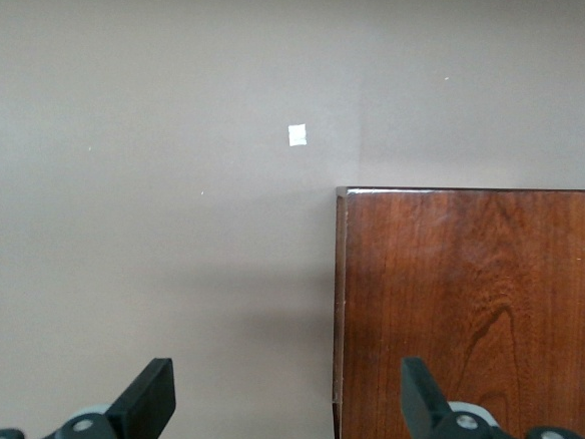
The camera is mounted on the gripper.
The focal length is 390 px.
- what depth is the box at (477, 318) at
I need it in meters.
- 0.371 m or so.
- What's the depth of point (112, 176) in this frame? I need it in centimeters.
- Its depth is about 58.9 cm.
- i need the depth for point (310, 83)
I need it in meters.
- Point (310, 83) sits about 0.562 m away.
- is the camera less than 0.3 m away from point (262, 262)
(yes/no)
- No
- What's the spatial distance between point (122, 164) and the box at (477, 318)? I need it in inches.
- They're about 20.3 in apart.
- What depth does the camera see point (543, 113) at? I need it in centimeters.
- Depth: 54.8 cm.
